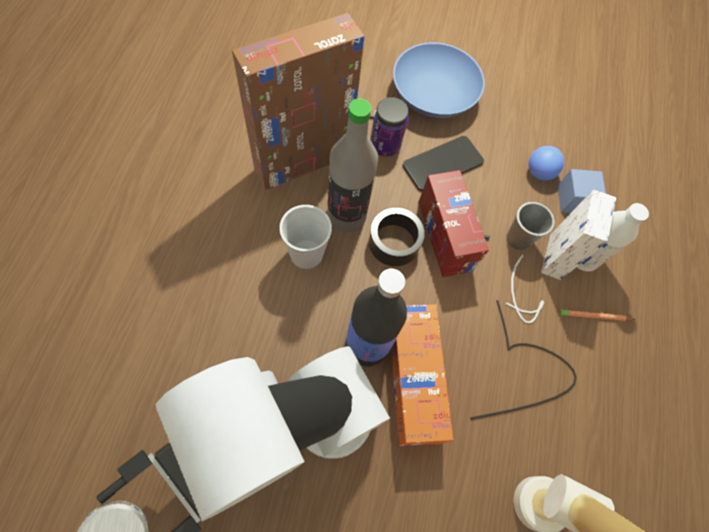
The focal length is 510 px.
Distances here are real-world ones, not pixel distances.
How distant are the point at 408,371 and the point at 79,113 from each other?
81.9cm

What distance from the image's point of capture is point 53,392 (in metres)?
0.802

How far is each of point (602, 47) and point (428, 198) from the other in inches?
25.75

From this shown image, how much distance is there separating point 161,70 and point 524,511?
3.506ft

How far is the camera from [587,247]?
827mm

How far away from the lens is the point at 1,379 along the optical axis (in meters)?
0.804

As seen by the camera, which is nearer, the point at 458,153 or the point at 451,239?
the point at 451,239

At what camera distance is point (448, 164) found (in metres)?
1.019

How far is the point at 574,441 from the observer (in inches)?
32.76

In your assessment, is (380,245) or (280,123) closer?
(280,123)

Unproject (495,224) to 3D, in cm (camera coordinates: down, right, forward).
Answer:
(-8.0, 27.5, 98.2)

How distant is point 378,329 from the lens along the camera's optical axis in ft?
2.205

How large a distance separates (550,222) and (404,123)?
12.70 inches

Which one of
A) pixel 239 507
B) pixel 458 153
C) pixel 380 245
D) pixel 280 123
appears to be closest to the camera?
pixel 239 507

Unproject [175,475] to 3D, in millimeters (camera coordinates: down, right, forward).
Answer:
(279, -239, 673)

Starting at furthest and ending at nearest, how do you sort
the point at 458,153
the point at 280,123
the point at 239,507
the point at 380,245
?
1. the point at 458,153
2. the point at 380,245
3. the point at 280,123
4. the point at 239,507

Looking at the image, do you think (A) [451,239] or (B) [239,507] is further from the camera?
(A) [451,239]

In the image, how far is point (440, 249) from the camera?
90.8cm

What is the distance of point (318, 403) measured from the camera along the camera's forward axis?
0.529m

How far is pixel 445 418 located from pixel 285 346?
0.286m

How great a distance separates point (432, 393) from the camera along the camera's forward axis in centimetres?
77.9

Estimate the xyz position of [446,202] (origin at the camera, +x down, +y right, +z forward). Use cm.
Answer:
(-11.1, 16.0, 88.3)

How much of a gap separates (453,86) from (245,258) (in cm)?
59.2
